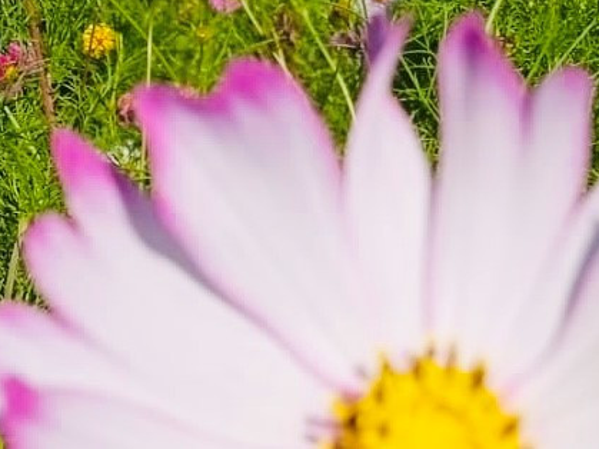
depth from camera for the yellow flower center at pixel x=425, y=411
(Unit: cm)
16.4cm
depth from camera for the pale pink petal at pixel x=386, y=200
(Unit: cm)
16.9cm
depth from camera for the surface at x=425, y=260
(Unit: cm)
17.2cm
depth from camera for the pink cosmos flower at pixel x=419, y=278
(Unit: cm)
17.2cm
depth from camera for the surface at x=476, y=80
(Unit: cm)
16.2cm
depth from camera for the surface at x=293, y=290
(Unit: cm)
16.8cm
